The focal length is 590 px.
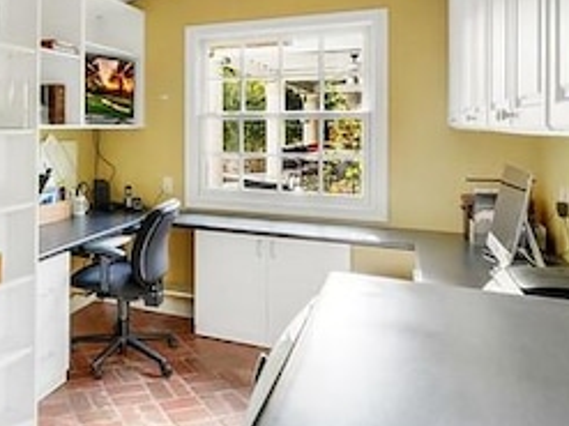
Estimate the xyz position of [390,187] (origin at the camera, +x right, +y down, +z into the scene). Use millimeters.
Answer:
(636, -199, 4227)

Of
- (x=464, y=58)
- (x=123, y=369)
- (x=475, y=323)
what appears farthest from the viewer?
(x=123, y=369)

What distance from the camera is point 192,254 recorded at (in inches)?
176

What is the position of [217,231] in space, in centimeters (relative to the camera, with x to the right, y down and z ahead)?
(-45, 11, 390)

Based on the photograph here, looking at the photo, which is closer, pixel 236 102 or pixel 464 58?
pixel 464 58

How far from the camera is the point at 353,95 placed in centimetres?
426

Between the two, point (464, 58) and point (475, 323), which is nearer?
point (475, 323)

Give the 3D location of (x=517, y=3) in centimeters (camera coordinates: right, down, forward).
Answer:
(55, -53, 159)

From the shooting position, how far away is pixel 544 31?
4.23 feet

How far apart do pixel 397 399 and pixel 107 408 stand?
104 inches

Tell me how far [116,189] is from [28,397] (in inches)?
81.4

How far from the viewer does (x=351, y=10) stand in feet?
13.2

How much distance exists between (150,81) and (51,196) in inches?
50.0

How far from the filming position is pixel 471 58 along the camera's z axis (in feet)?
8.55

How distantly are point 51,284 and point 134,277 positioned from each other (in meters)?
0.47

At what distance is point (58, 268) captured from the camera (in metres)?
3.11

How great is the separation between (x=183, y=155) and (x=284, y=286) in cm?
124

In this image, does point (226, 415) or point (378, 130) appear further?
point (378, 130)

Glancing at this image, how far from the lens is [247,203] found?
4.43 meters

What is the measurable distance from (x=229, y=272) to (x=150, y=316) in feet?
2.79

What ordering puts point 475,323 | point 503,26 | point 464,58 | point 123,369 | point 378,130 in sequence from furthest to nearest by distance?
point 378,130 → point 123,369 → point 464,58 → point 503,26 → point 475,323

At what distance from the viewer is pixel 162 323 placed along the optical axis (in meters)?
4.32

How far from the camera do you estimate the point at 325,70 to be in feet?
13.9
